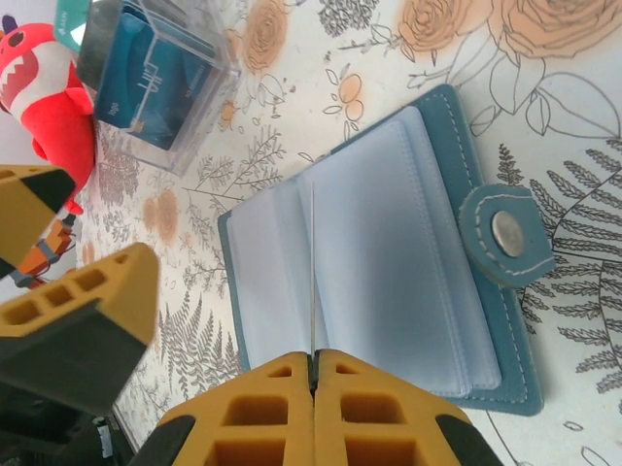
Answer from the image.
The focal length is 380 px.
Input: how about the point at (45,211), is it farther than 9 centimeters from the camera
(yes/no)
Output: yes
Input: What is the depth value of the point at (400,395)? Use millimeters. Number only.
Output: 69
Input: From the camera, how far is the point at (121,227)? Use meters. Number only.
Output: 0.413
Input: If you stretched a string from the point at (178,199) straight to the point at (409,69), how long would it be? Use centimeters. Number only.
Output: 21.5
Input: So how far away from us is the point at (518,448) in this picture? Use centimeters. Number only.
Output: 11.6
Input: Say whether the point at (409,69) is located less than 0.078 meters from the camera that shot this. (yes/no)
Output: no
